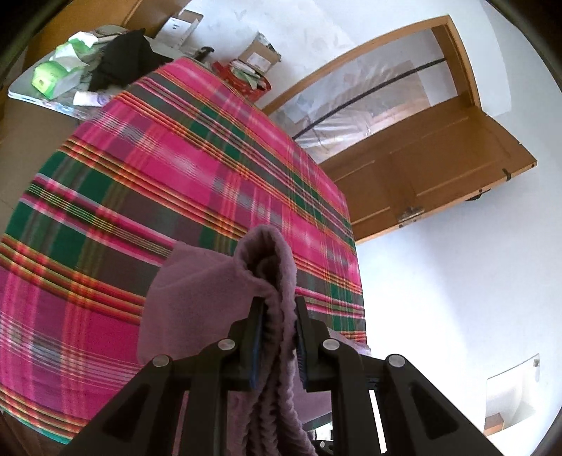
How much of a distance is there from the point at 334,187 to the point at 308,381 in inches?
31.22

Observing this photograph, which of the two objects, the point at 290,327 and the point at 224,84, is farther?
the point at 224,84

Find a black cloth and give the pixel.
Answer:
[123,59]

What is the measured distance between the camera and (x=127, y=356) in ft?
0.492

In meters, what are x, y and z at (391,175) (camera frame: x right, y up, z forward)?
(0.782, 0.481, 1.312)

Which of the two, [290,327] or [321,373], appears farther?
[290,327]

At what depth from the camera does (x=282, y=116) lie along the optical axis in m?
1.610

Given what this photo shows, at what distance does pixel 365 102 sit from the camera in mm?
1420

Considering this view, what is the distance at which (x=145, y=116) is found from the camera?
0.797ft

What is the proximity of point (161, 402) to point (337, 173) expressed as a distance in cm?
192.1

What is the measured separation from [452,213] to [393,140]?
0.769m

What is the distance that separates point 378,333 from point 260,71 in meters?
1.756

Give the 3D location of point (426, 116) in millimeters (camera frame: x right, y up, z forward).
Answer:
(1249, 1091, 1282)

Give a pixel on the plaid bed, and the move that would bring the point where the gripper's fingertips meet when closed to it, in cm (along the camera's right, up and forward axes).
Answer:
(182, 196), offset (-12.8, 10.0, 13.5)

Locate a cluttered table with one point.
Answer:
(46, 101)

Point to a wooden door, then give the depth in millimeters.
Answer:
[439,168], 1034 millimeters

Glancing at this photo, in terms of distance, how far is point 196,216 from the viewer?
10.84 inches

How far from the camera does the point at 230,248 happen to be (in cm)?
30.3

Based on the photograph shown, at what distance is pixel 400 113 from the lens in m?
1.435

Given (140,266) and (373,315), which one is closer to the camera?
(140,266)

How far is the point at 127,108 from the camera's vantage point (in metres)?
0.218

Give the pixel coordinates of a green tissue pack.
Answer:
(53, 75)
